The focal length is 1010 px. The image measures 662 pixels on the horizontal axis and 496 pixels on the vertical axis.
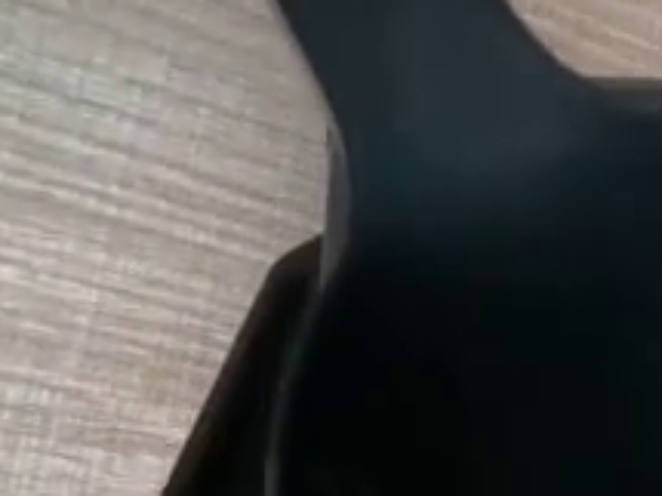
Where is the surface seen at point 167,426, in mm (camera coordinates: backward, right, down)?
(-151, -24, 27)

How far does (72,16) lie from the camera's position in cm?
15.3

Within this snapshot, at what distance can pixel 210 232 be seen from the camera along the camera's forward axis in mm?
156

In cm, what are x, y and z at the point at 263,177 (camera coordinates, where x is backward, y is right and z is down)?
(-16.0, -1.0, -1.1)

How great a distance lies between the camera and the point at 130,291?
5.91 inches

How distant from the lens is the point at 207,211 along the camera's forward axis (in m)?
0.156

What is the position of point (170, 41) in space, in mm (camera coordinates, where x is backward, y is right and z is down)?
(-158, -24, -31)

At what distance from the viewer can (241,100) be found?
16.0cm

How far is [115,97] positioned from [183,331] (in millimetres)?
36

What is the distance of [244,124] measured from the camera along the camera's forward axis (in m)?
0.160

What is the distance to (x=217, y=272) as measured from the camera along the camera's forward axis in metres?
0.155

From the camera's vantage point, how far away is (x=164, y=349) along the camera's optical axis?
15.1 centimetres

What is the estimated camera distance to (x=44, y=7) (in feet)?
0.498
